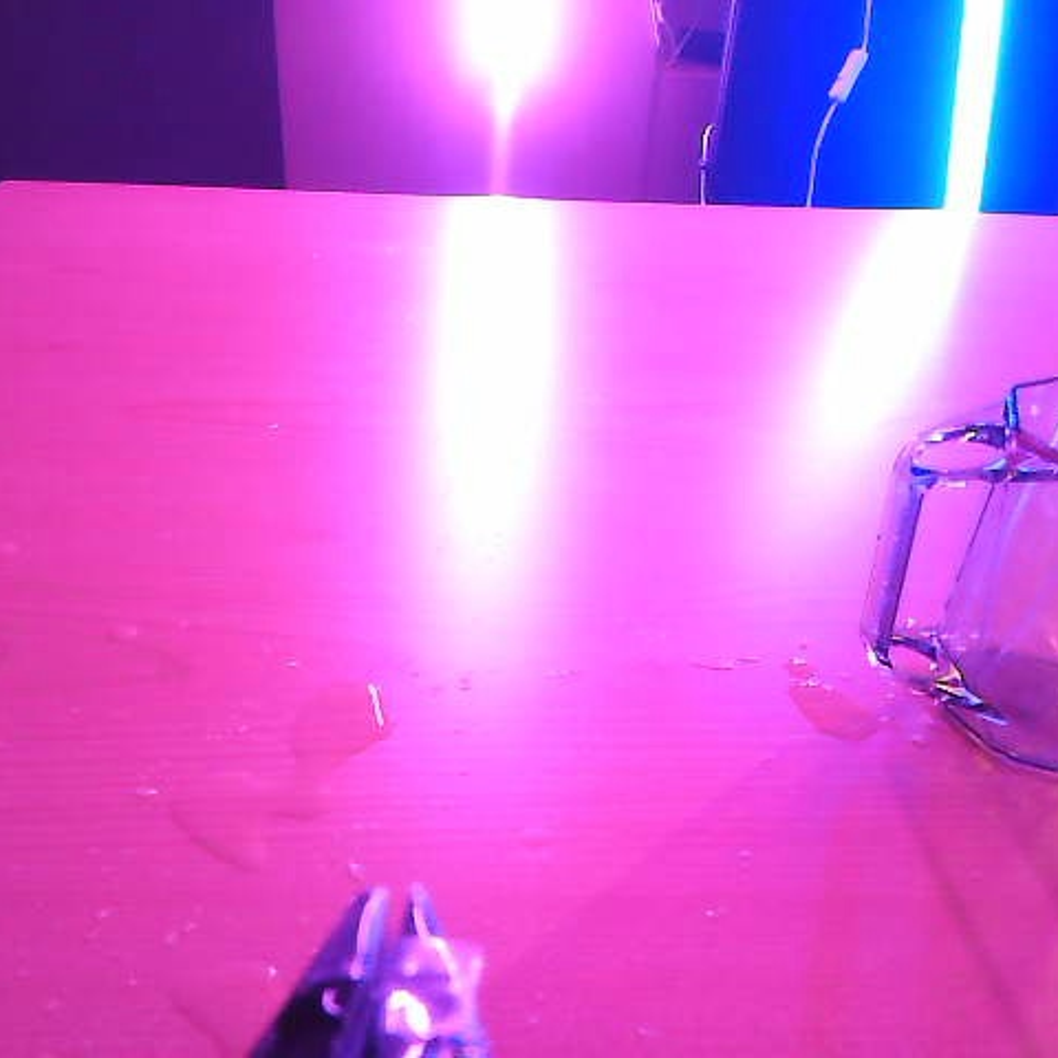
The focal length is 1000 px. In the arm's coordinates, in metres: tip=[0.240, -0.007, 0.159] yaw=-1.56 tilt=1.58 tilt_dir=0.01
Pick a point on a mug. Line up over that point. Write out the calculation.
Mug: at (1052, 644)
Spot straight below the gripper: below the image
Gap right in the image ≈ 0.168 m
Gap up in the image ≈ 0.171 m
Image right, in the arm's axes = (cos(yaw), sin(yaw)) = (cos(-1.56), sin(-1.56)) = (0.011, -1.000)
Image up, in the arm's axes = (-sin(yaw), cos(yaw)) = (1.000, 0.011)
Move = gap right * image right + gap up * image up = 0.168 * (0.011, -1.000) + 0.171 * (1.000, 0.011) = (0.173, -0.166) m
Goal = tip + move = (0.240, -0.007) + (0.173, -0.166) = (0.413, -0.173) m
Distance to move = sqrt(0.173^2 + (-0.166)^2) = 0.240 m
Lined up before moving (within 0.02 m)? 0.240 >= 0.02, so no
